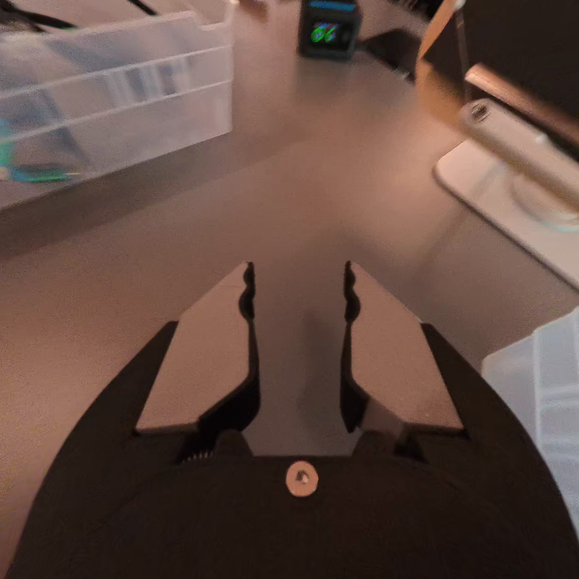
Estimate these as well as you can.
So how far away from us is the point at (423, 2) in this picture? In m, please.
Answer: Along the camera's viewing axis, the point at (423, 2) is 1.560 metres out.
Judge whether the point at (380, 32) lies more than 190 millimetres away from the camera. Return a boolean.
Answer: true
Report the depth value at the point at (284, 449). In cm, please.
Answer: Measured from the camera, the point at (284, 449) is 16.9 centimetres away.
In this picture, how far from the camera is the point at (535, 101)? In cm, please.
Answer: The range from the camera to the point at (535, 101) is 17.6 centimetres.
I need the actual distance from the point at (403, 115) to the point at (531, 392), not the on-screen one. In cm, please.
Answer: The 3D distance between the point at (403, 115) and the point at (531, 392) comes to 33.3 centimetres.
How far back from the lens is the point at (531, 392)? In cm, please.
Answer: Along the camera's viewing axis, the point at (531, 392) is 14.9 centimetres out.
